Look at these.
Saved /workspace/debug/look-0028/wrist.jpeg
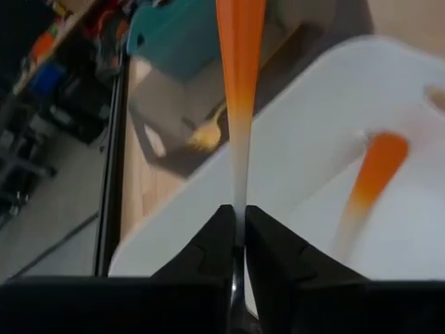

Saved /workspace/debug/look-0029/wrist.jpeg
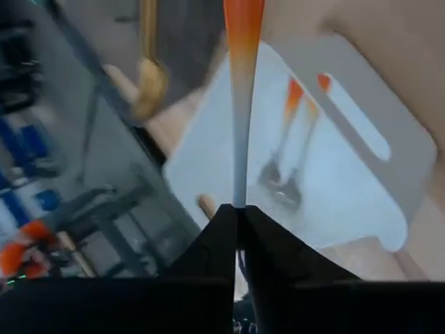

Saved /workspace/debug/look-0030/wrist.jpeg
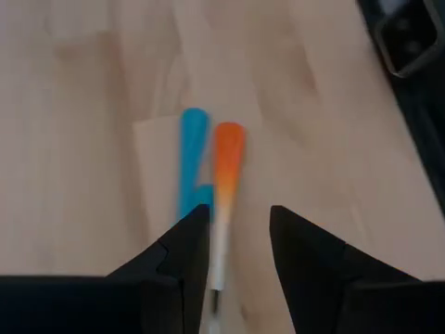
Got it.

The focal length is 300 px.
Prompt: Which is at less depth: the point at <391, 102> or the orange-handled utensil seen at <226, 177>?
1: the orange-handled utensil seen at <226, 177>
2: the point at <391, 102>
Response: 1

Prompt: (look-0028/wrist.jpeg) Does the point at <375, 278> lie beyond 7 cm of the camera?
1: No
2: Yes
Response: 2

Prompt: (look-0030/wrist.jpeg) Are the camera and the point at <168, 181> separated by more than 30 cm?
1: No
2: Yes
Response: 1

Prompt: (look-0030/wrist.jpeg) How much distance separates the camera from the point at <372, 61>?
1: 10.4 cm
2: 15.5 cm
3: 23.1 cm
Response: 3

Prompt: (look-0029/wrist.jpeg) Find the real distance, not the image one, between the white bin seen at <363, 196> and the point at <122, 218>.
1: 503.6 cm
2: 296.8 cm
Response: 2

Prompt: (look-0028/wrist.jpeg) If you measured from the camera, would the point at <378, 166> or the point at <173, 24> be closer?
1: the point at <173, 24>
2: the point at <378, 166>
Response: 2

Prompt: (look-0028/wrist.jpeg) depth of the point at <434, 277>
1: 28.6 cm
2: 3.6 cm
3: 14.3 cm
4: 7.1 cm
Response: 3

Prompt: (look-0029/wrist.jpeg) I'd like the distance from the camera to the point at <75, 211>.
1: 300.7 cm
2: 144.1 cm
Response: 1

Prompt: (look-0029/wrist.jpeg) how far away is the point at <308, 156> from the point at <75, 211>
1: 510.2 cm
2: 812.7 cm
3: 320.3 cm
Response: 3

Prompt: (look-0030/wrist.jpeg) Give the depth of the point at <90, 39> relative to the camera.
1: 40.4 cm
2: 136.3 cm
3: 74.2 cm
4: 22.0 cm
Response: 4

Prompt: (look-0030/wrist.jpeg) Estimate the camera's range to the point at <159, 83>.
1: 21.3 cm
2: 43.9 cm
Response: 1

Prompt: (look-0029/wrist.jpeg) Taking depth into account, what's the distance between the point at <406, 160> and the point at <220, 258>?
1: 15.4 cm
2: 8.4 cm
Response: 1

